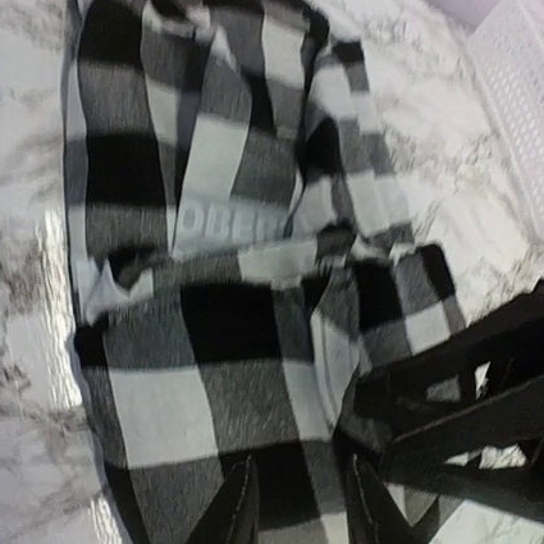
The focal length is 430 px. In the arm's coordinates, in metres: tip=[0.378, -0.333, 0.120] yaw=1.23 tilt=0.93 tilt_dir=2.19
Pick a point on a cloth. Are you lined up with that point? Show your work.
Cloth: pixel (248, 268)
Spot straight below the gripper: (181, 442)
Offset right in the picture ≈ 0.033 m
Offset up in the picture ≈ 0.075 m
Picture right, in the arm's axes = (cos(yaw), sin(yaw)) = (cos(1.23), sin(1.23)) = (0.334, 0.942)
Picture up, in the arm's axes = (-sin(yaw), cos(yaw)) = (-0.942, 0.334)
Move = offset right · picture right + offset up · picture up = 0.033 · (0.334, 0.942) + 0.075 · (-0.942, 0.334) = (-0.060, 0.056) m
New position = tip + move = (0.378, -0.333) + (-0.060, 0.056) = (0.318, -0.277) m
Length of the move = √((-0.060)² + 0.056²) = 0.082 m
Lined up (within 0.02 m)? 0.082 ≥ 0.02, so no
